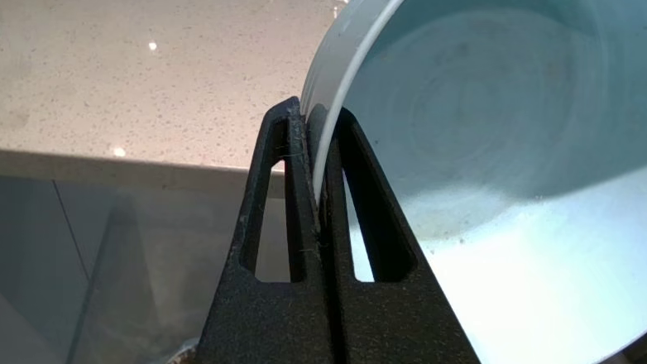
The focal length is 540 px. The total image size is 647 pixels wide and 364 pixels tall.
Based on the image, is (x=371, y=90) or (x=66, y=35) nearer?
(x=371, y=90)

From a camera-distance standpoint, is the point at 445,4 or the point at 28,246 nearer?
the point at 445,4

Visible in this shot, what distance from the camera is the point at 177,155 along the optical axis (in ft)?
1.45

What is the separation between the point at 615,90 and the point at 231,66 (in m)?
0.39

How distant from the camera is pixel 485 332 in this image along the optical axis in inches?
7.86

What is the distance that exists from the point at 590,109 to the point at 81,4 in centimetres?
52.3

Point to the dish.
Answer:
(559, 112)

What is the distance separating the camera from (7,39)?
497 mm

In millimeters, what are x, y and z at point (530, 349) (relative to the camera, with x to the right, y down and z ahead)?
(69, 56, 196)

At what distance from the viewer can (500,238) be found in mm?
226

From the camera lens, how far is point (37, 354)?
84.7 centimetres

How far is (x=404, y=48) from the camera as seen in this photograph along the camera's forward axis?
0.20 metres

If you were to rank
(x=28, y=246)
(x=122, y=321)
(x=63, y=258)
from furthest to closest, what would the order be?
(x=122, y=321) → (x=63, y=258) → (x=28, y=246)

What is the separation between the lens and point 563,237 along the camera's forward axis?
219mm

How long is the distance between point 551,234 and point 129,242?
1222 mm

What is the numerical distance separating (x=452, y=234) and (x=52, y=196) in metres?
0.79

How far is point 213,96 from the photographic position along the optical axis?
19.51 inches

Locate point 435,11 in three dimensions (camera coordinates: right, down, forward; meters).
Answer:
(0.039, -0.061, 0.193)
